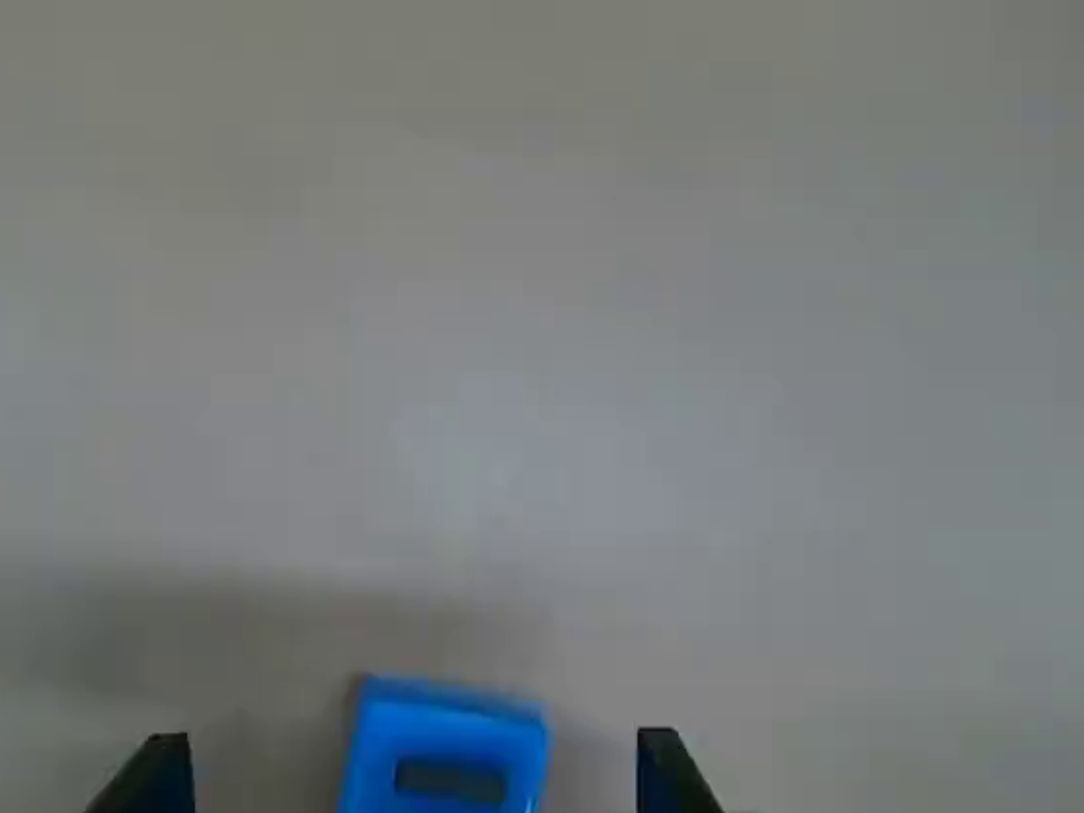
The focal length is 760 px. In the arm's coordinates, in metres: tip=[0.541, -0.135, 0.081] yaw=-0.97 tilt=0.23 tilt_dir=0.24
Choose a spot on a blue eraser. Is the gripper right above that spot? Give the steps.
Blue eraser: at (445, 778)
Where the gripper would land: (417, 692)
Gap right in the picture ≈ 0.007 m
Gap up in the picture ≈ -0.020 m
Picture right, in the arm's axes = (cos(yaw), sin(yaw)) = (cos(-0.97), sin(-0.97)) = (0.565, -0.825)
Picture up, in the arm's axes = (-sin(yaw), cos(yaw)) = (0.825, 0.565)
Move = gap right · picture right + gap up · picture up = 0.007 · (0.565, -0.825) + (-0.020) · (0.825, 0.565) = (-0.013, -0.017) m
Target = tip + move = (0.541, -0.135) + (-0.013, -0.017) = (0.528, -0.152) m
Length of the move = √((-0.013)² + (-0.017)²) = 0.021 m
Lined up (within 0.02 m)? 0.021 ≥ 0.02, so no
